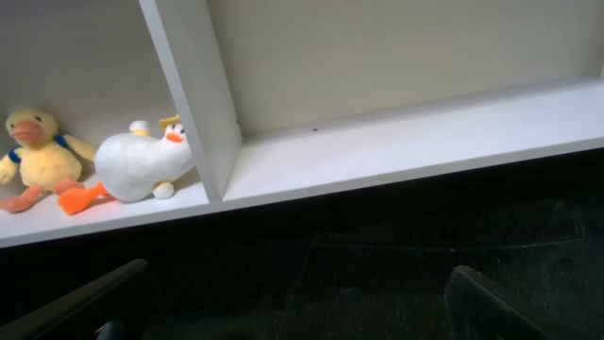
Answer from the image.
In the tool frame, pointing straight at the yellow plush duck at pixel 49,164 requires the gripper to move down.
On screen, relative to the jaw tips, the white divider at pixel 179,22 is higher.
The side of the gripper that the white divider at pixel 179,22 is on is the left.
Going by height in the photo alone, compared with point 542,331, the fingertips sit higher.
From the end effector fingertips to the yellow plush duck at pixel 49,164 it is 43.0 cm.
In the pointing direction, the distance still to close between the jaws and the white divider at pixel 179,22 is 24.0 cm.
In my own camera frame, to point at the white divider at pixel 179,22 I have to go up.
